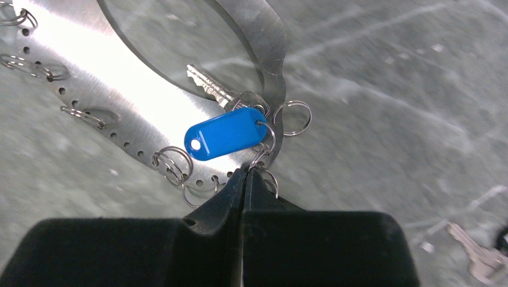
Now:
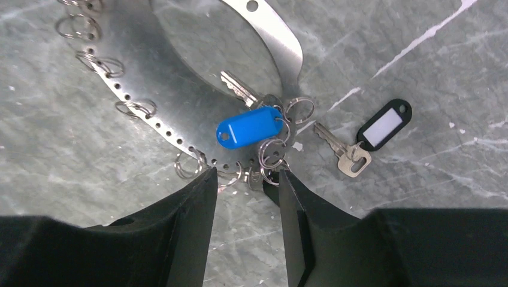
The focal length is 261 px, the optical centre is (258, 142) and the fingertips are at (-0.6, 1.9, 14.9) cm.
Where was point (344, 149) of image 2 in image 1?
[480, 252]
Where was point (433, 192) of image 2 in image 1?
out of view
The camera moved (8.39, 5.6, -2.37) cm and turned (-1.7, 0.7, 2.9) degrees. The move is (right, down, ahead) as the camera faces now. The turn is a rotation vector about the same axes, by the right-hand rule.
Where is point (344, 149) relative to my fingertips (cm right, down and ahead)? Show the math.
Match in image 1: (480, 252)
Lens distortion: small
Corrected for the turn = (480, 252) rotated by (1.7, -0.7, -2.9) degrees = (477, 231)
Parallax in x = 477 - 344 = 133 px
Pixels from centre = 477 - 258 = 219 px
Depth = (focal length * move right - pixels from centre * move ahead) / parallax = (261 * 8.39 - 219 * (-2.37)) / 133 = (2189.79 - (-519.03)) / 133 = 2708.82 / 133 = 20.4 cm
Right of the camera = (x - centre x) * depth / focal length = (344 - 258) * 20.4 / 261 = 6.7 cm
Down from the camera = (y - centre y) * depth / focal length = (149 - 142) * 20.4 / 261 = 0.5 cm
Offset = (right, down, depth) - fingertips = (6.7, 0.5, 20.4) - (-0.6, 1.9, 14.9) = (7.3, -1.4, 5.5) cm
Is that point where the fingertips would close? no
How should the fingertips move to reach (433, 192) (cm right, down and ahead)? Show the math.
Match in image 1: out of view, so can't triangulate
Depth ~ 21.0 cm
Right of the camera = (x - centre x) * depth / focal length = (433 - 258) * 21.0 / 261 = 14.1 cm
Down from the camera = (y - centre y) * depth / focal length = (192 - 142) * 21.0 / 261 = 4.0 cm
Offset = (right, down, depth) - fingertips = (14.1, 4.0, 21.0) - (-0.6, 1.9, 14.9) = (14.7, 2.1, 6.1) cm
Is that point where the fingertips would close? no
